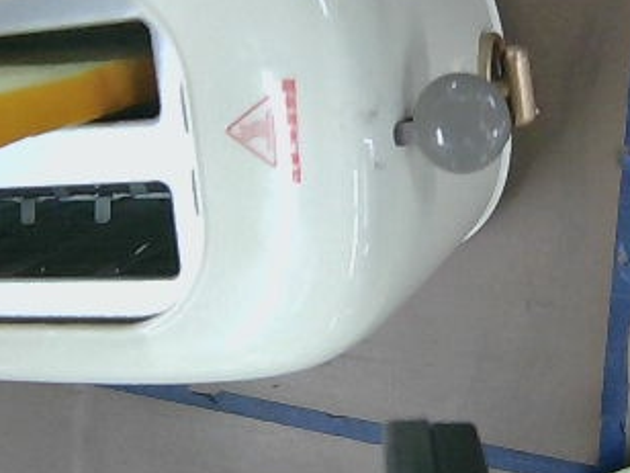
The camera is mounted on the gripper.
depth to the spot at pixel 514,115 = 32cm
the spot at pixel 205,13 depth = 23cm
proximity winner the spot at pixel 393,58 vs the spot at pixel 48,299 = the spot at pixel 393,58
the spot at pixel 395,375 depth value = 41cm
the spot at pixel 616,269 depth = 37cm
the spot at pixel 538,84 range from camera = 36cm
